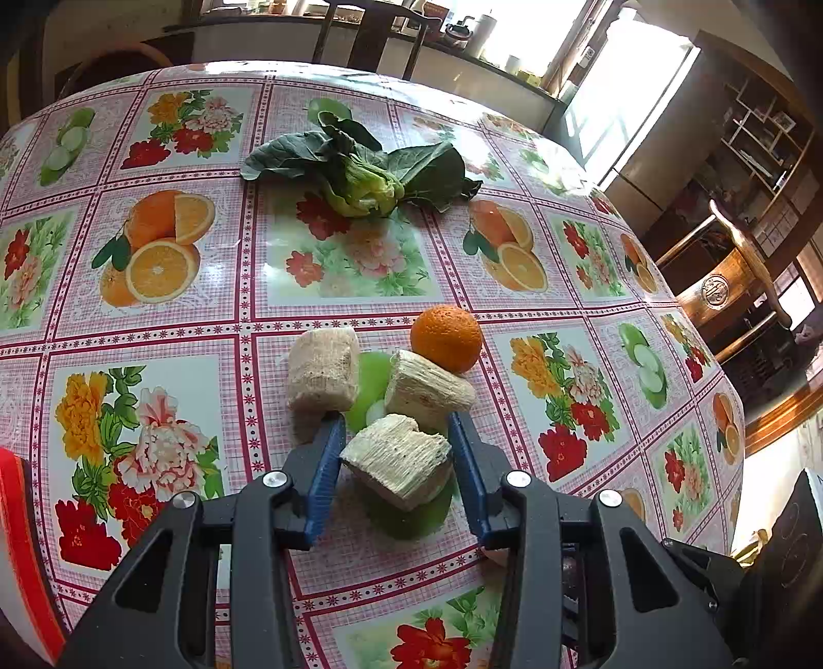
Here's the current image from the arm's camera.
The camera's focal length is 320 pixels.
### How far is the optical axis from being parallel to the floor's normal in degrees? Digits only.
37

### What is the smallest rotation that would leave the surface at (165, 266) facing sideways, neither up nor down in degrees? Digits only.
88

